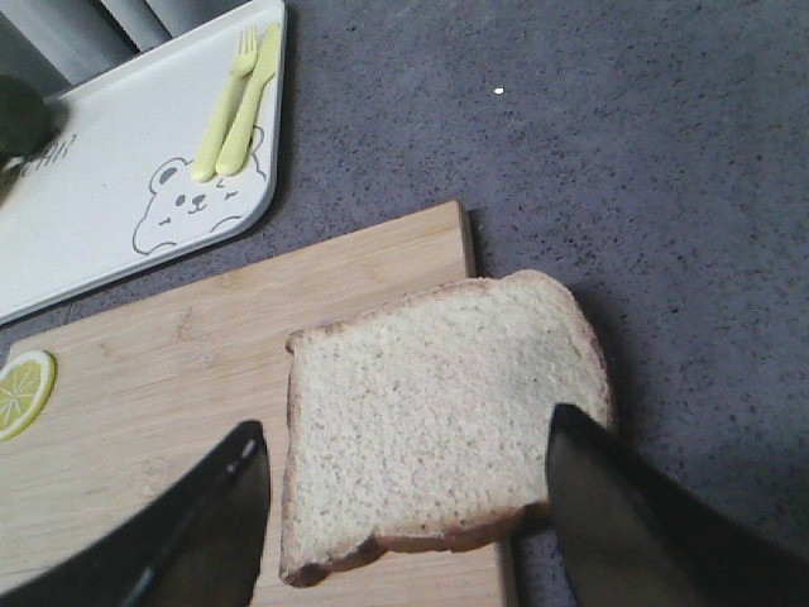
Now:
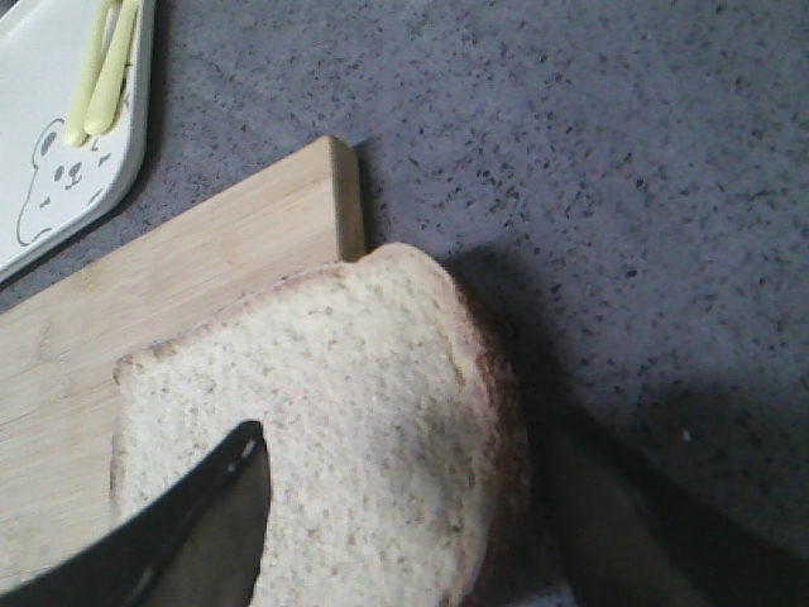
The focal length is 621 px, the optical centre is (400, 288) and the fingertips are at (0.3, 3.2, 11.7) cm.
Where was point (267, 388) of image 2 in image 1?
[428, 355]
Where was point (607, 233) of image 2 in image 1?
[658, 285]
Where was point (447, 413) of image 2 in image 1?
[569, 373]
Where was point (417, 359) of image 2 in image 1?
[547, 340]
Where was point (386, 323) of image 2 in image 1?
[523, 317]
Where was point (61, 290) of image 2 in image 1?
[201, 288]
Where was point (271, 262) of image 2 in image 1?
[407, 280]
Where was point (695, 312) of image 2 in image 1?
[716, 336]
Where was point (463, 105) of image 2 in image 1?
[553, 195]
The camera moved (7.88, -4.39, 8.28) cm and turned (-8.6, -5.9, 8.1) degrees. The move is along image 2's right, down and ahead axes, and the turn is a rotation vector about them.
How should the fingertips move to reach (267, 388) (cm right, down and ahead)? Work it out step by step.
In image 1: (428, 355)
Lens distortion: small
Without the rotation = (428, 355) rotated by (8.6, 5.9, -8.1) degrees = (495, 253)
Disparity in x = 495 - 267 = 228 px
Pixels from centre = 495 - 400 = 95 px
Depth = (focal length × move right - pixels from centre × move ahead) / disparity = (621 × 7.88 - 95 × 8.28) / 228 = (4893.48 - 786.6) / 228 = 4106.88 / 228 = 18.0 cm
Right of the camera = (x - centre x) × depth / focal length = (267 - 400) × 18.0 / 621 = -3.9 cm
Down from the camera = (y - centre y) × depth / focal length = (388 - 288) × 18.0 / 621 = 2.9 cm
From the fingertips = (right, down, depth) - fingertips = (-3.9, 2.9, 18.0) - (0.3, 3.2, 11.7) = (-4.2, -0.3, 6.3) cm
If I closed now, would that point be between the fingertips? no
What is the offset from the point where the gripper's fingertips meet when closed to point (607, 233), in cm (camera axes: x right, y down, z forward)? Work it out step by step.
In image 1: (658, 285)
Lens distortion: small
Without the rotation = (658, 285) rotated by (8.6, 5.9, -8.1) degrees = (732, 145)
Disparity in x = 732 - 607 = 125 px
Pixels from centre = 732 - 400 = 332 px
Depth = (focal length × move right - pixels from centre × move ahead) / disparity = (621 × 7.88 - 332 × 8.28) / 125 = (4893.48 - 2748.96) / 125 = 2144.52 / 125 = 17.2 cm
Right of the camera = (x - centre x) × depth / focal length = (607 - 400) × 17.2 / 621 = 5.7 cm
Down from the camera = (y - centre y) × depth / focal length = (233 - 288) × 17.2 / 621 = -1.5 cm
From the fingertips = (right, down, depth) - fingertips = (5.7, -1.5, 17.2) - (0.3, 3.2, 11.7) = (5.4, -4.7, 5.5) cm
If I closed now, would that point be between the fingertips? no
